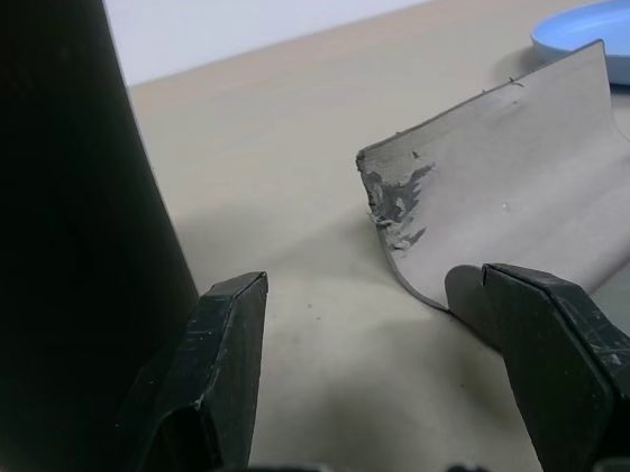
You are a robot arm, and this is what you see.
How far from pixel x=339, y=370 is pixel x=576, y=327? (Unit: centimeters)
~7.7 cm
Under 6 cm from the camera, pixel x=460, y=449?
nope
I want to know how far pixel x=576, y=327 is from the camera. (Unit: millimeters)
~68 mm
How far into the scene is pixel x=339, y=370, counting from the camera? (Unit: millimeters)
~133 mm
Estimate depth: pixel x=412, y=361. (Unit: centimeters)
~12.9 cm
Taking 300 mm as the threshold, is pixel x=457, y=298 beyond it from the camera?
nope
